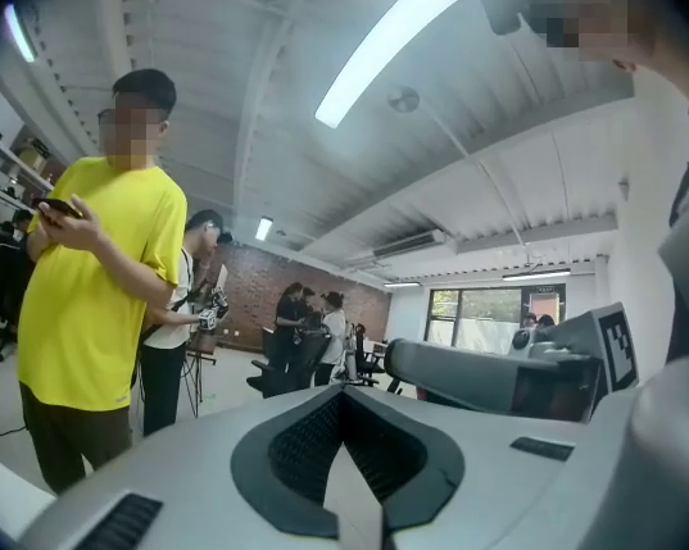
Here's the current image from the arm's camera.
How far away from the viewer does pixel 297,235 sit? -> 429.9 cm
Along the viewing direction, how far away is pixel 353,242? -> 430.1 cm
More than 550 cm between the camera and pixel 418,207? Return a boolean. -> false
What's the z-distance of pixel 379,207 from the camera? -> 252.1 cm
